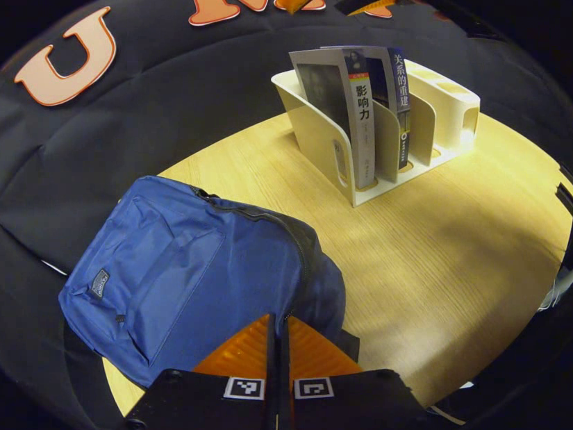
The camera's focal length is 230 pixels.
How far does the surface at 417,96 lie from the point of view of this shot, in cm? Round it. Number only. 25
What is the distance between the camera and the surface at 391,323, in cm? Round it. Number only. 20
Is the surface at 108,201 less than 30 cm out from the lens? No
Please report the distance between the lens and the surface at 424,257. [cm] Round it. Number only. 24
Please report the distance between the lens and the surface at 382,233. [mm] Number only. 280
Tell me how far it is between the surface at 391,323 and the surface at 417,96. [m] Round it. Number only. 0.35
